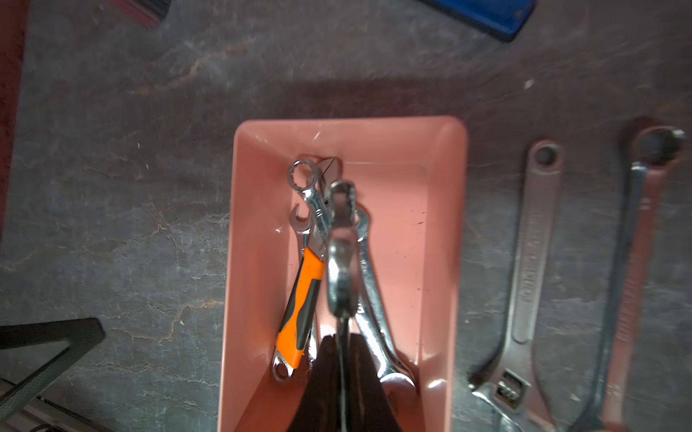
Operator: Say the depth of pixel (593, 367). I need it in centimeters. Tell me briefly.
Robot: Maybe 19.8 cm.
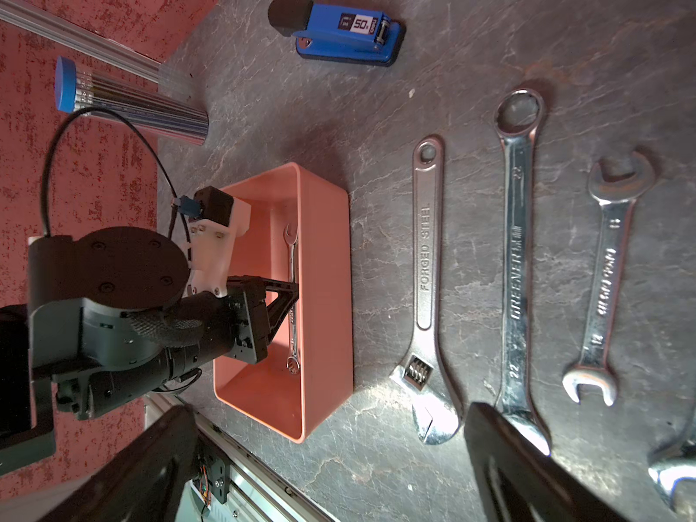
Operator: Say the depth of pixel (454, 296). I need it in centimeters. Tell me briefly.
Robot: Maybe 26.1 cm.
